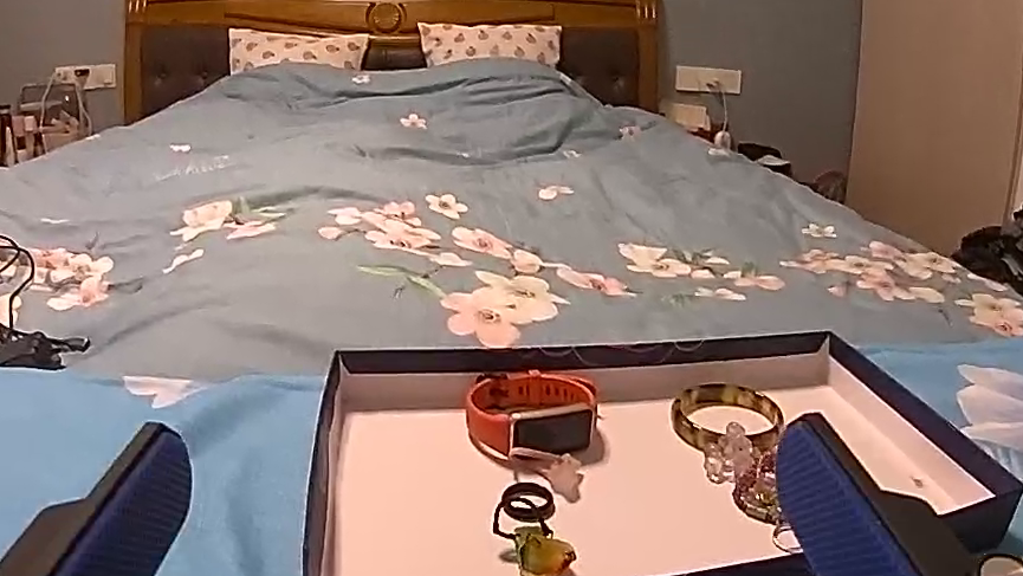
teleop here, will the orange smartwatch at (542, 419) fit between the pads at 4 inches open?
Yes.
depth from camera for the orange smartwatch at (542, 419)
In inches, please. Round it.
About 13 inches.
